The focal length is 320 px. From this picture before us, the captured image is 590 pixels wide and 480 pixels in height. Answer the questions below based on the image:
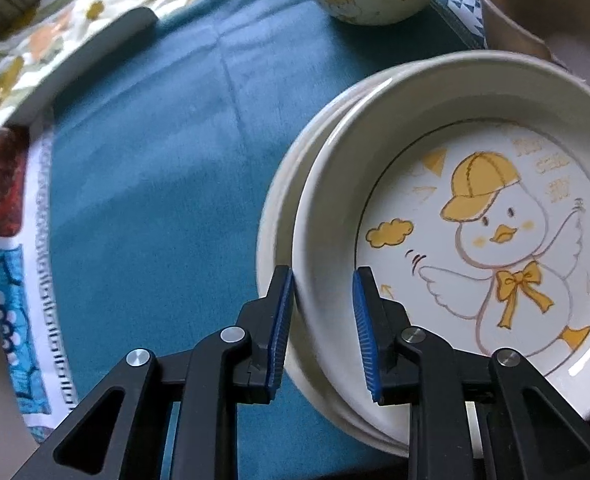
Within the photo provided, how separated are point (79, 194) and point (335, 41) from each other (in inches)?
10.14

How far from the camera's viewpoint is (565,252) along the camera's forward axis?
10.2cm

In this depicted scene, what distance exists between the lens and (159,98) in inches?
9.15

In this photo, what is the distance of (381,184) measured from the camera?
13.7 cm

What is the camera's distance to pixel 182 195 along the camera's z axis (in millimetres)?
208

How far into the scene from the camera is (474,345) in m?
0.11

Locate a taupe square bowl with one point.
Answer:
(574, 19)

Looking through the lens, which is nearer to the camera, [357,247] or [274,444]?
[357,247]

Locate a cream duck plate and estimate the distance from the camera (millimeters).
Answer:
(502, 210), 116 millimeters

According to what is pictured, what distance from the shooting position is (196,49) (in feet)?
0.76

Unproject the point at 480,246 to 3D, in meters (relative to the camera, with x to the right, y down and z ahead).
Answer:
(0.078, 0.005, 0.117)

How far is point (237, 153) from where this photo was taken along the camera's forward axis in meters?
0.20

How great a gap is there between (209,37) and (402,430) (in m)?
0.30

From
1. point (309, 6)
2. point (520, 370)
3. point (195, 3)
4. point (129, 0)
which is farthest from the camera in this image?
point (129, 0)

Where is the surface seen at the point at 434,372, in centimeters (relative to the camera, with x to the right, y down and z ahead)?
(3.1, 3.1, 6.3)

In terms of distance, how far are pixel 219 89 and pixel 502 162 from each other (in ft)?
0.66

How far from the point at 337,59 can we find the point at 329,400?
0.680 feet

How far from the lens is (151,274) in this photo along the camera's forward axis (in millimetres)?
204

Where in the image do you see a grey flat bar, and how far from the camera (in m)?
(86, 55), 0.249 m

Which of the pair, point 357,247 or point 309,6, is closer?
point 357,247
